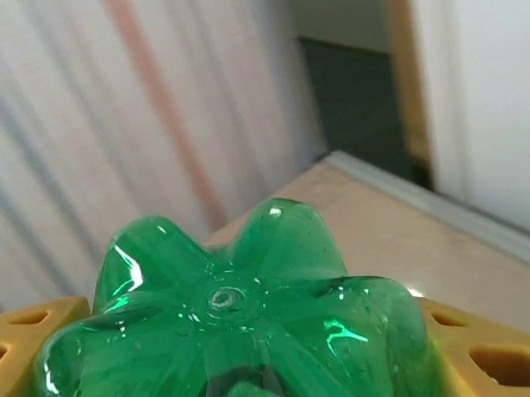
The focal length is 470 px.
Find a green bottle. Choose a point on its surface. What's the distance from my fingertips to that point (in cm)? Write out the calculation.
Where the fingertips would meet: pixel (240, 320), depth ~ 9.4 cm
Green bottle: pixel (248, 339), depth ~ 6.3 cm
Forward = object depth - fingertip depth = 6.3 - 9.4 = -3.1 cm
Right of the fingertips ~ 0.1 cm
Down from the fingertips ~ -0.9 cm
Total distance = sqrt(forward**2 + right**2 + down**2) = sqrt((-3.1)**2 + 0.1**2 + (-0.9)**2) = 3.2 cm
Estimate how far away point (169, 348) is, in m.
0.063
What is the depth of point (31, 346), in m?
0.071
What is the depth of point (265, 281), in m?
0.075
